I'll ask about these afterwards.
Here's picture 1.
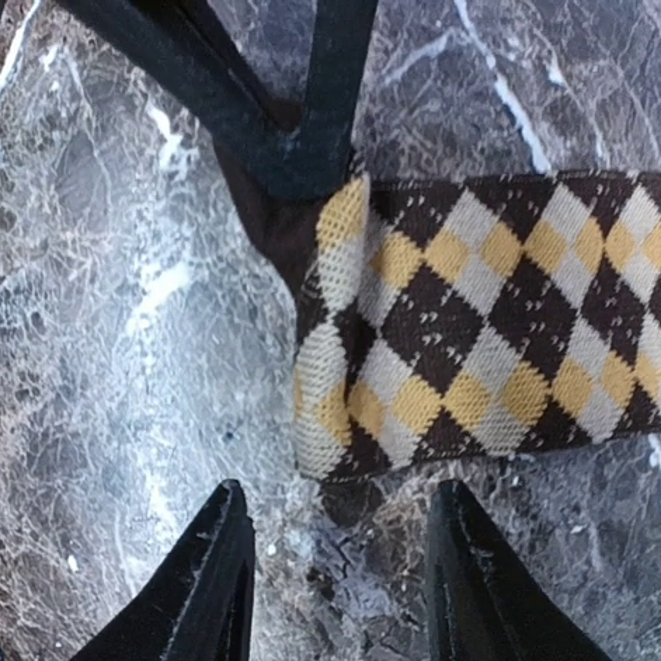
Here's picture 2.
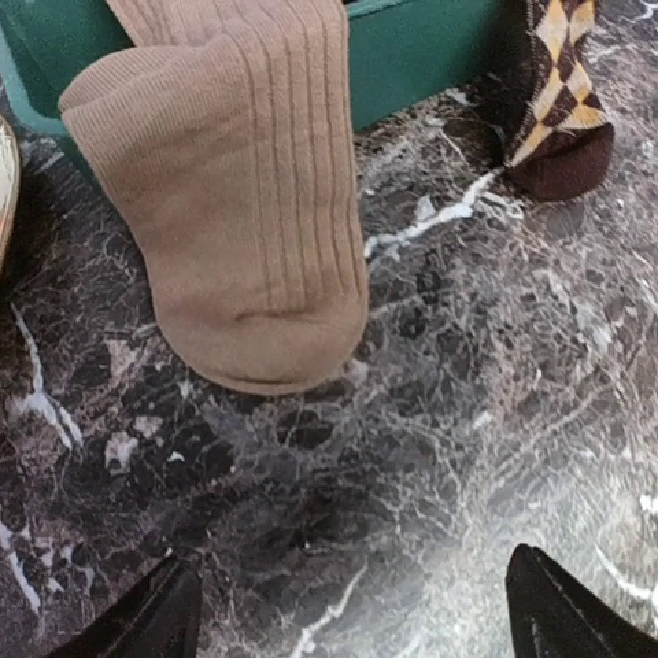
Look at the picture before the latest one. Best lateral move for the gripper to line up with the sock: right.
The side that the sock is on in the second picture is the left.
